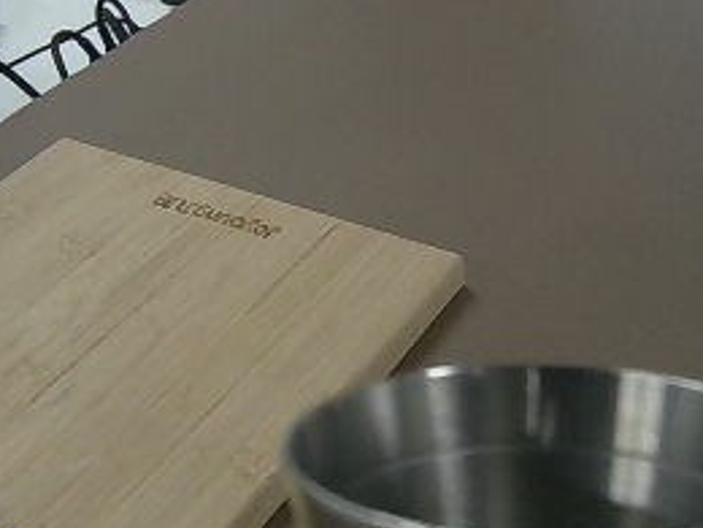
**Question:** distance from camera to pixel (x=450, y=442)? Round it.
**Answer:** 0.23 m.

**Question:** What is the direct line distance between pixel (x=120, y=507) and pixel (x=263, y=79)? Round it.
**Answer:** 0.34 m.

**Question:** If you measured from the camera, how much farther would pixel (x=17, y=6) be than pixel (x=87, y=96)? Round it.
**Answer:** 0.33 m.

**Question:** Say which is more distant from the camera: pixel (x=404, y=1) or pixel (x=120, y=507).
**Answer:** Pixel (x=404, y=1).

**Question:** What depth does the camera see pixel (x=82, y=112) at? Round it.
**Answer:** 0.71 m.

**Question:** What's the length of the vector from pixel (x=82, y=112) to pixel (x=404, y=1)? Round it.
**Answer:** 0.22 m.

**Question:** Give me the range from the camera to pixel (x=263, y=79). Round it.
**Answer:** 0.73 m.

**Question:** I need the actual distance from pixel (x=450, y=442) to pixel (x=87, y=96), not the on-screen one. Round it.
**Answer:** 0.54 m.

